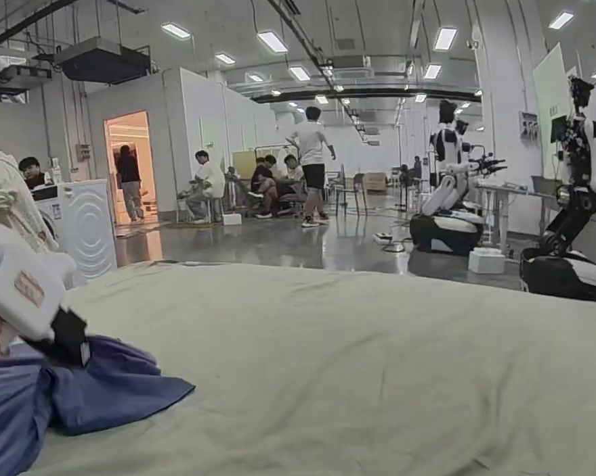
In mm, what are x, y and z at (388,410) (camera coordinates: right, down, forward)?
(113, 187, 414)

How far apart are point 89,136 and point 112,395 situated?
8670mm

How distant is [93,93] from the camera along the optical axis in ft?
24.492

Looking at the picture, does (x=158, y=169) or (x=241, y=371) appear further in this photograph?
(x=158, y=169)

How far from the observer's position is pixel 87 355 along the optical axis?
344 mm

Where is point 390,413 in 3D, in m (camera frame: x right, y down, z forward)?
(0.114, 0.187, 0.405)

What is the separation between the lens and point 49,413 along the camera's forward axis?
31.9cm

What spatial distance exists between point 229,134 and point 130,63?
267.3 centimetres

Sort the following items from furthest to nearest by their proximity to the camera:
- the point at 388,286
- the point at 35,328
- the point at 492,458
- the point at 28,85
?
the point at 28,85 > the point at 388,286 > the point at 492,458 > the point at 35,328

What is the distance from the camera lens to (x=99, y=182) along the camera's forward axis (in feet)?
9.125

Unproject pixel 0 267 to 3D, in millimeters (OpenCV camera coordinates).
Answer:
(-228, 11, 238)

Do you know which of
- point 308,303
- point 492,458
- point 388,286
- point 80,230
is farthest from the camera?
point 80,230

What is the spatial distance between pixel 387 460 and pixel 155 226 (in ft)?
23.134

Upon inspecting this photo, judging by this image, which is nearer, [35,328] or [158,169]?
[35,328]

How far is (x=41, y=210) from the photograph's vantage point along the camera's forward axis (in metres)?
2.347

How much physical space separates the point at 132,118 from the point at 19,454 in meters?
8.384

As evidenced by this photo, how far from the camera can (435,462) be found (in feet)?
1.058

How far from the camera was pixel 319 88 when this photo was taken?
331.25 inches

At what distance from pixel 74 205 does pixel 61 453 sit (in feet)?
8.594

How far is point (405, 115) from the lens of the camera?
7951mm

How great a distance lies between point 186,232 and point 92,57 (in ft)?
12.048

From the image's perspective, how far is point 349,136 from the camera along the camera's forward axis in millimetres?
8252

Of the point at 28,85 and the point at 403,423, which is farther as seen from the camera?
the point at 28,85
